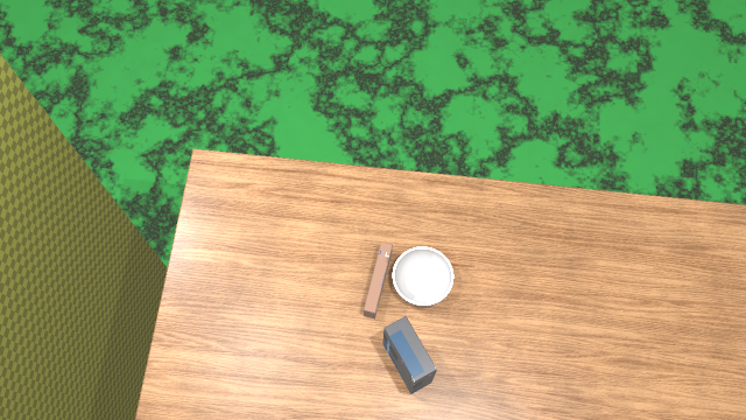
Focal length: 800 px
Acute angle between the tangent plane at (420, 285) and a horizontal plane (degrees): 0
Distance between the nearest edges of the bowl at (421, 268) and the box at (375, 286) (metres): 0.009
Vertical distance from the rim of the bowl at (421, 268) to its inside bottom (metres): 0.027
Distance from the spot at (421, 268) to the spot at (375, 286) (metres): 0.080
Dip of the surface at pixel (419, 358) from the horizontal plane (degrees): 0
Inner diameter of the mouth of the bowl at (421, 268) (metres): 0.078
